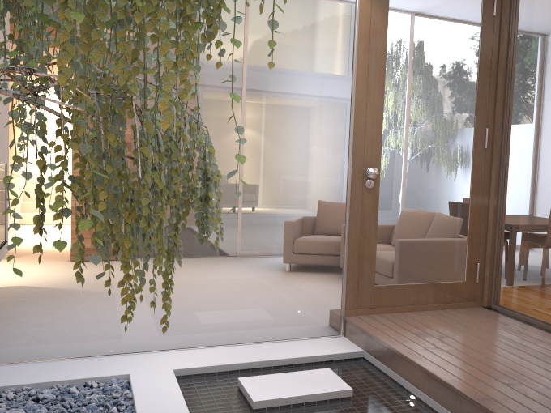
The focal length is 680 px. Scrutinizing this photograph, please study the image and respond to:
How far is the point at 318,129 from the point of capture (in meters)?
4.51

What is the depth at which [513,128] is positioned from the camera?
183 inches

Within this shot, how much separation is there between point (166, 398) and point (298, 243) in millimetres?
1362

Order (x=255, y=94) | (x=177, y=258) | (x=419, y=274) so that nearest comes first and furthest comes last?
1. (x=177, y=258)
2. (x=255, y=94)
3. (x=419, y=274)

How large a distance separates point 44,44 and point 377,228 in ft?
10.4

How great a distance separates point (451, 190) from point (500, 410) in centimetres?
227

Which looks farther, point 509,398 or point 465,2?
point 465,2

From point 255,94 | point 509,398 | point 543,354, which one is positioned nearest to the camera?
point 509,398

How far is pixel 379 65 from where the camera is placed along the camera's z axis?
4561 millimetres

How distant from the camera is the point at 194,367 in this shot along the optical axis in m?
4.05

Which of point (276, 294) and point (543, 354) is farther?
point (276, 294)

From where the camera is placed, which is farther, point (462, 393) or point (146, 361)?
point (146, 361)

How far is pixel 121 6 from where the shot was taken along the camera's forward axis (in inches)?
57.9

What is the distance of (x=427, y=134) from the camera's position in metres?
4.69

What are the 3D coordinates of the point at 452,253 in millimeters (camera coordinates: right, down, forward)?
(1253, 335, 4797)

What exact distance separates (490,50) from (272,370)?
2640 millimetres

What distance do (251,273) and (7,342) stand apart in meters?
1.30

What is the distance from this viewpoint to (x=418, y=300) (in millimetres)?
4749

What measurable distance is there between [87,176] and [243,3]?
2.77 meters

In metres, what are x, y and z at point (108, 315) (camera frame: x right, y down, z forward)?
(-0.90, 0.63, 4.31)

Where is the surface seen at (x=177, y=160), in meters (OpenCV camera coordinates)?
(-0.29, -0.14, 2.31)

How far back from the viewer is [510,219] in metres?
4.65

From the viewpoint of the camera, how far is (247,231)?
446 centimetres
